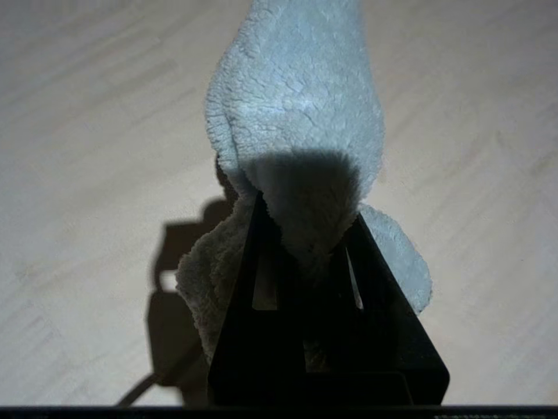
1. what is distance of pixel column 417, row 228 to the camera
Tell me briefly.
Roughly 21.2 cm from the viewpoint.
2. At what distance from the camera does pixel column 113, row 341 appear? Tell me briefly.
About 19.4 cm from the camera.
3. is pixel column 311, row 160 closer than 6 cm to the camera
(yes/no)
no
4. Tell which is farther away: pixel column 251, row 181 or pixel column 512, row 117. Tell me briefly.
Pixel column 512, row 117 is further.
